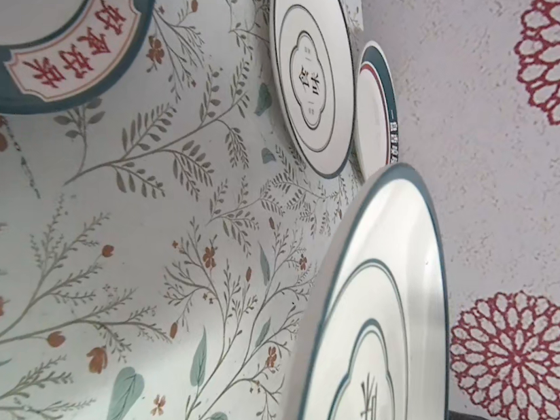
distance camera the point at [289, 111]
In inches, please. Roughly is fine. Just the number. 15
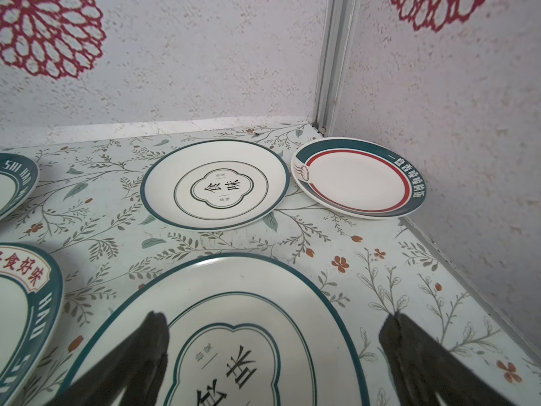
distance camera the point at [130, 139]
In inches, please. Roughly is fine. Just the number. 15
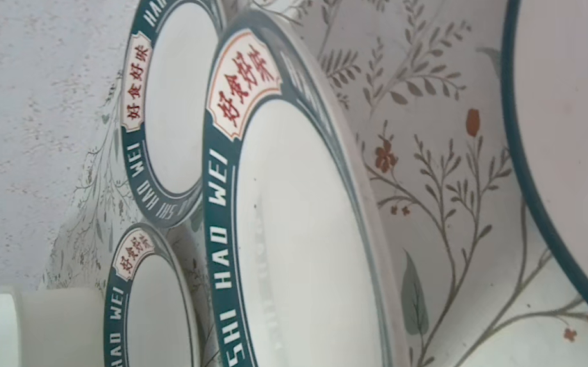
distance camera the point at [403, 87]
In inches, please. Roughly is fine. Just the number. 7
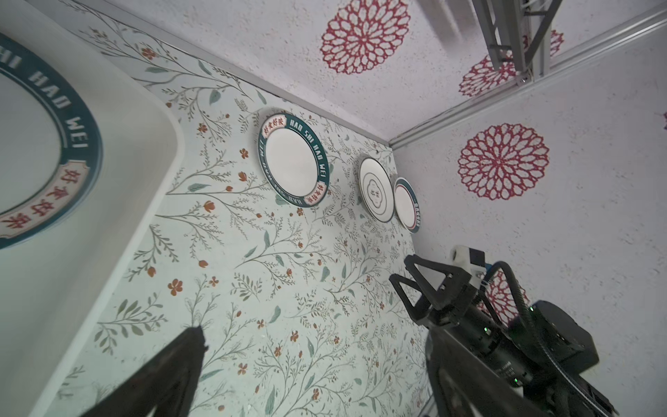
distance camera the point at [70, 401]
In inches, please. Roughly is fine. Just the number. 8
